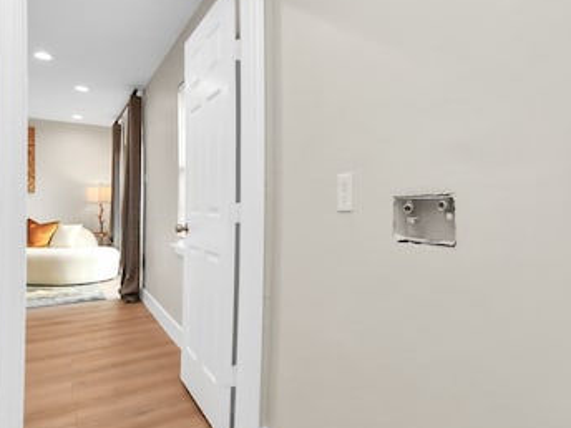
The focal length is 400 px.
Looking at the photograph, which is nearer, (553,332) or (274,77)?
(553,332)

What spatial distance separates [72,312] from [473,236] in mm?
4426

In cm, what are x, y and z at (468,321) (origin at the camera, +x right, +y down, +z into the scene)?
(43, 25, 88)

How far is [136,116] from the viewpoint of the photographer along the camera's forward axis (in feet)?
16.4

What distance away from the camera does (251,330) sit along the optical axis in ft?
5.87

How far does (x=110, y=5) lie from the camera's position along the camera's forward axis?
313cm

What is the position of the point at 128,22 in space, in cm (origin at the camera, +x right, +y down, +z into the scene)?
(-125, -159, 339)

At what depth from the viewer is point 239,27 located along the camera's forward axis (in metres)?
1.83

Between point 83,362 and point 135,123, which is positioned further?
point 135,123

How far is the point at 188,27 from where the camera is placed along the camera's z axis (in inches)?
130

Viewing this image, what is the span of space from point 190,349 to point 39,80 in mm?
4278

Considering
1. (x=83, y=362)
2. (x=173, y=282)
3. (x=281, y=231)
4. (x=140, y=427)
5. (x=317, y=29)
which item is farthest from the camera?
(x=173, y=282)

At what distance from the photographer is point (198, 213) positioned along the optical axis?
7.48 ft

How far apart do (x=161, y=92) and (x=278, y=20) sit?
9.16 feet

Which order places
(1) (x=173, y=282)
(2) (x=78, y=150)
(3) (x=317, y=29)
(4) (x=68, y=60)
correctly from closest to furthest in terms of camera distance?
(3) (x=317, y=29)
(1) (x=173, y=282)
(4) (x=68, y=60)
(2) (x=78, y=150)

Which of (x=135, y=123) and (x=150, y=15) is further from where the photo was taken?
(x=135, y=123)

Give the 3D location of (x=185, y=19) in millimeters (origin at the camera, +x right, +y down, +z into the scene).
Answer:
(-775, -1585, 3264)

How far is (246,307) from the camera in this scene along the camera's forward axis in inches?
70.1

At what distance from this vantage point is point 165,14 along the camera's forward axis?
10.5ft

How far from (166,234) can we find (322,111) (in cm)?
284

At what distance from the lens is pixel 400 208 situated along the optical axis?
1085 millimetres

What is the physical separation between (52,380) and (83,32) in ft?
9.12

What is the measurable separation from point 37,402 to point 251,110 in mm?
2043
